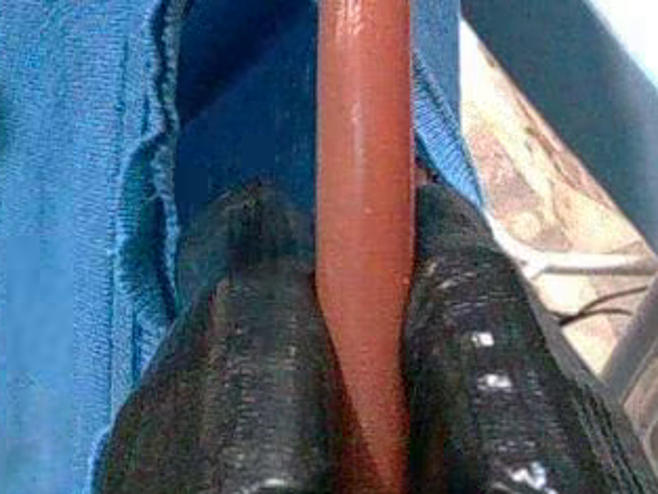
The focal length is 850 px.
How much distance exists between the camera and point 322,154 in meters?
0.078

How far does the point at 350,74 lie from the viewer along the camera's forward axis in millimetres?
80

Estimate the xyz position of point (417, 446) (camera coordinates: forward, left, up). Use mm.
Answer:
(67, -7, -15)

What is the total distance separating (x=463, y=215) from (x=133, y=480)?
0.041m

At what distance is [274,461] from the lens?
0.191 feet

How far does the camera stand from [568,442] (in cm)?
6.0

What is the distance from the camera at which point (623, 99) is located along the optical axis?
0.280 m

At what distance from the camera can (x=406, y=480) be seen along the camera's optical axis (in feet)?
0.229

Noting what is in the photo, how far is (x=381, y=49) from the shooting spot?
81mm

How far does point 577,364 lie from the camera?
68 mm

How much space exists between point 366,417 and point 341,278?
0.012 meters

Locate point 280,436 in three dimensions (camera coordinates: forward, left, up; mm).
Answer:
(60, 3, -13)

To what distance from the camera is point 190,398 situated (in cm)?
6.3

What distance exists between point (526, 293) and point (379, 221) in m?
0.014

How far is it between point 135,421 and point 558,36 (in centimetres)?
25.4

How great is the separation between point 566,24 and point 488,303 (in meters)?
0.238

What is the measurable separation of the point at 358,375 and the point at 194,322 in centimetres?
1.4

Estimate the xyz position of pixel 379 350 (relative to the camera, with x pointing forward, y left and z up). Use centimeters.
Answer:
(7.1, -0.4, -0.8)
